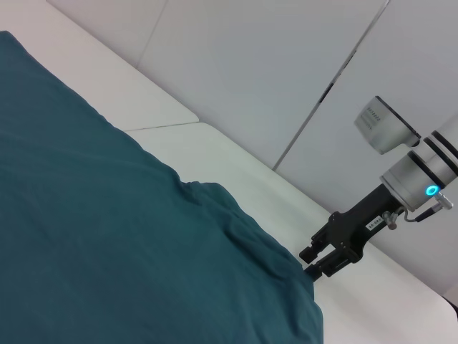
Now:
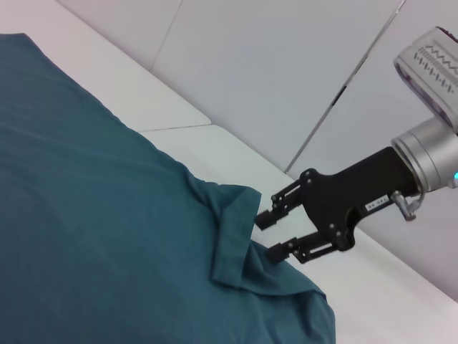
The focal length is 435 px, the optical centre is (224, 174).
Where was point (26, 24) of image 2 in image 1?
[9, 20]
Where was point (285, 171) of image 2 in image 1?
[273, 168]
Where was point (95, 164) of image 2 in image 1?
[81, 166]
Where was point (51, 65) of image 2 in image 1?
[34, 63]
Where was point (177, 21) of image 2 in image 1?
[164, 17]
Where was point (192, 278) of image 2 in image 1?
[180, 281]
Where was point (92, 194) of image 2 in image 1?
[78, 197]
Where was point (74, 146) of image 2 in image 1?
[59, 147]
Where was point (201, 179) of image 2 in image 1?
[189, 179]
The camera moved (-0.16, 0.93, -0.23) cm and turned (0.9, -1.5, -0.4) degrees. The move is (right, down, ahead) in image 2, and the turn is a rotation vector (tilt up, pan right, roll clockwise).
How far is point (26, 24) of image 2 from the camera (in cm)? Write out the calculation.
Same point in image 1: (9, 20)
Lens distortion: small
Corrected for the turn = (9, 20) rotated by (-0.9, 1.5, 0.4) degrees = (25, 28)
Parallax in y = 28 − 24 = 4 px, too small to triangulate
Depth by eye ≈ 81.0 cm
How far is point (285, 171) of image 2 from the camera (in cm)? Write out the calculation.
Same point in image 1: (273, 168)
Lens distortion: small
Corrected for the turn = (273, 168) rotated by (-0.9, 1.5, 0.4) degrees = (285, 175)
Parallax in y = 175 − 171 = 4 px, too small to triangulate
Depth by eye ≈ 88.2 cm
